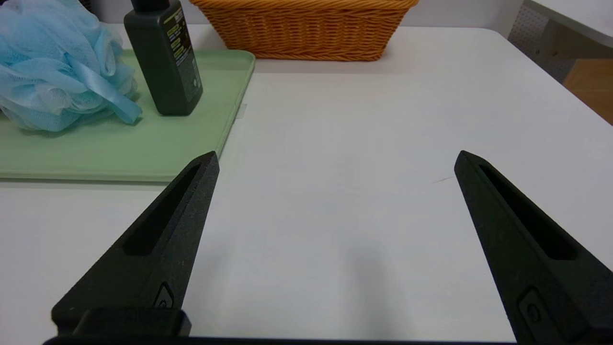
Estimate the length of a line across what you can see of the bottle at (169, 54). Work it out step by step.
Actual size ≈ 5.6 cm
Endpoints: (138, 63), (192, 48)
Apparent size = √((192 - 138)² + (63 - 48)²) = 56 px
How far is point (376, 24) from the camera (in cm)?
40.0
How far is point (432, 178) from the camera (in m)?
0.271
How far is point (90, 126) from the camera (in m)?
0.327
